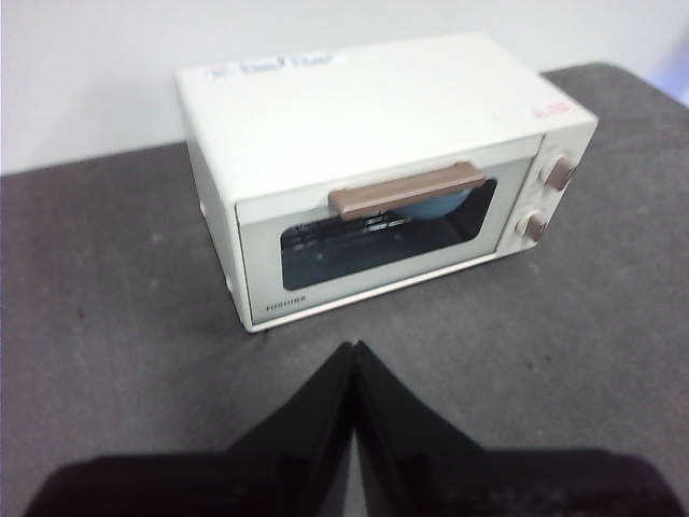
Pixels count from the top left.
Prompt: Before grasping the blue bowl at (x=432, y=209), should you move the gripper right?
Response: Yes.

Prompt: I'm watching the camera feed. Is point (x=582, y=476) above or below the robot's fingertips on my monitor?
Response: Below.

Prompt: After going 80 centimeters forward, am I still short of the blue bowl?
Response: No.

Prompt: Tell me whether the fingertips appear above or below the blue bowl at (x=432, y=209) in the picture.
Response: Below.

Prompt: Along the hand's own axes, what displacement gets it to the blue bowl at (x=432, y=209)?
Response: 7.7 centimeters to the right, 5.0 centimeters down and 35.8 centimeters forward.

